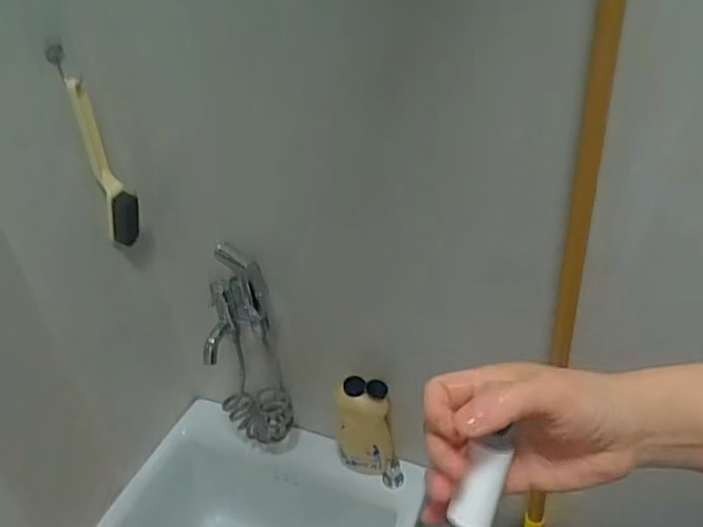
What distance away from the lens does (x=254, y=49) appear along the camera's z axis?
17.22 inches

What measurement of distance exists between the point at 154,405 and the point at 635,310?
0.76m

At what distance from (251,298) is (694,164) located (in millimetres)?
530

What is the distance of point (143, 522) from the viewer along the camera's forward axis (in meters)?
1.01

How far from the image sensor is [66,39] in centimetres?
68.6

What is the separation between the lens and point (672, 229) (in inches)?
25.21

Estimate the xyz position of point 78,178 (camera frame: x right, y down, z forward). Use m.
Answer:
(-0.337, -0.104, 0.755)

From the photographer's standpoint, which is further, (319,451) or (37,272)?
(319,451)

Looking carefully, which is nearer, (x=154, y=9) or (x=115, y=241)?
(x=154, y=9)

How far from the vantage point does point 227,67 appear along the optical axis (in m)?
0.49

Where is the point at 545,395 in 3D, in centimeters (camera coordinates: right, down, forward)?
(9.9, 6.8, 32.2)

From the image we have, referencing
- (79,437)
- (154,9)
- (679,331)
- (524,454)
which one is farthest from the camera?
(79,437)

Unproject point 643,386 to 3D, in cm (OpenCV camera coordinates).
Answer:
(15.9, 6.7, 34.5)

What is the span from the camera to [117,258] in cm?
85.3

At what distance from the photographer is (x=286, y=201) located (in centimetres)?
69.0

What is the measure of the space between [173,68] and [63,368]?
0.61 metres

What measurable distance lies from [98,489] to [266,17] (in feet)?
3.23

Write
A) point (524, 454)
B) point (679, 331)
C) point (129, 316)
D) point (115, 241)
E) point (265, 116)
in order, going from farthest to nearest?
point (129, 316)
point (115, 241)
point (679, 331)
point (265, 116)
point (524, 454)

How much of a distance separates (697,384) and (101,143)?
0.70 m

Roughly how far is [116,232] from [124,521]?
49.2 cm

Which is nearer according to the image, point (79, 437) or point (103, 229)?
point (103, 229)

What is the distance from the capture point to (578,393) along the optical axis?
0.33 m

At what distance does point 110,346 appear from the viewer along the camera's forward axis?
3.125ft
